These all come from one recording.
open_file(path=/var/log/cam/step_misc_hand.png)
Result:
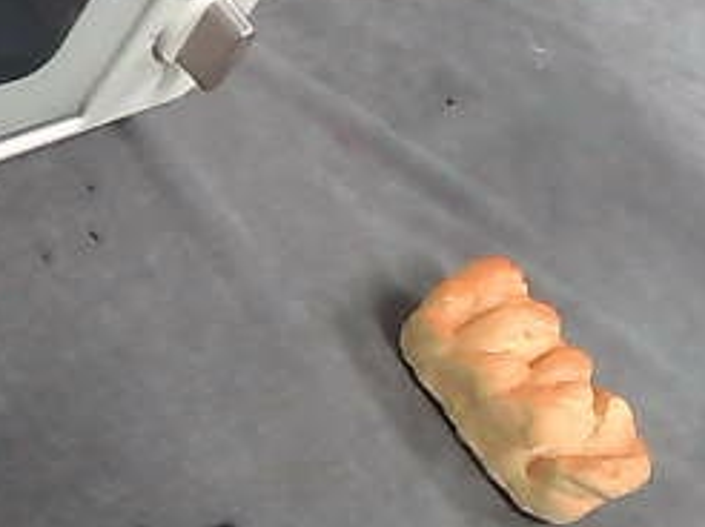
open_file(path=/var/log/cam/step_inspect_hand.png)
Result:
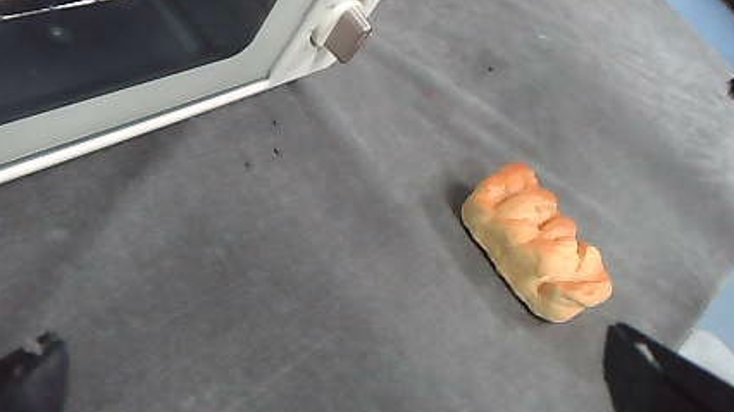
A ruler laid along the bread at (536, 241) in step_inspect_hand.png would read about 4.0 inches.
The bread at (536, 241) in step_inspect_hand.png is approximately 2.3 inches in width.
